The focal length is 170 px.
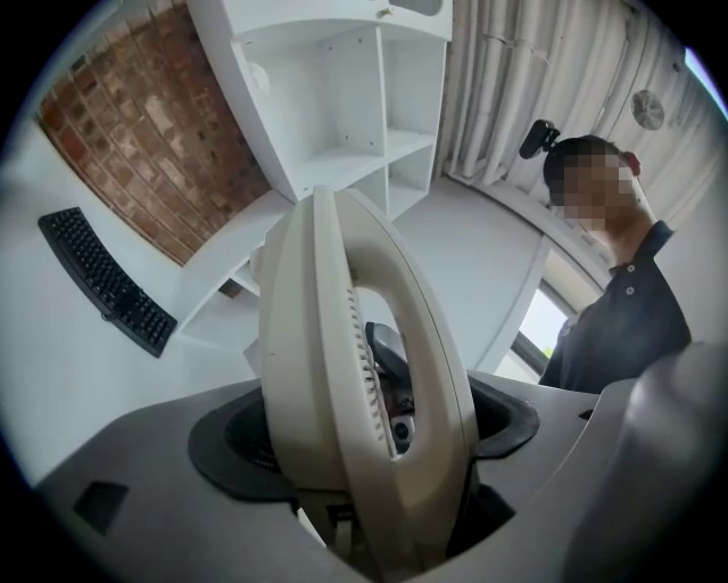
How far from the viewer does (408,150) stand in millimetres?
532

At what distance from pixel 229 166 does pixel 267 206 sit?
21.6 cm

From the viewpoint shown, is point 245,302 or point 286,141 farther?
point 245,302

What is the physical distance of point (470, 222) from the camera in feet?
3.81

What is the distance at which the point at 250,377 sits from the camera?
0.53 meters

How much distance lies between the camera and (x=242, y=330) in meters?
0.61

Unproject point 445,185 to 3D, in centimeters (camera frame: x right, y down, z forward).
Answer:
(72.2, -99.3, 136.4)

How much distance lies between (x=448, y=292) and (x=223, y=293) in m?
1.17

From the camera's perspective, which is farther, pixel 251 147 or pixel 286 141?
pixel 286 141

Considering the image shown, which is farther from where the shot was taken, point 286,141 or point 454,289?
point 454,289

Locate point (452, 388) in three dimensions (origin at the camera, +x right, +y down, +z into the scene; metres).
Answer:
(0.037, 0.043, 0.065)

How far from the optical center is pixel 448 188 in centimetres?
134.4

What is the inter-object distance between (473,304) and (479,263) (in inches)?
12.00

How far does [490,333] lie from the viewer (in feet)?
2.73

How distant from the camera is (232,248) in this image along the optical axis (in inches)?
16.18

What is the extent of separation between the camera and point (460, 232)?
1.13 metres

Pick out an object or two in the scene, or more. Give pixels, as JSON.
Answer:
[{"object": "handset", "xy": [330, 364]}]

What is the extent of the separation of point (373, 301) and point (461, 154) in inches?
51.68
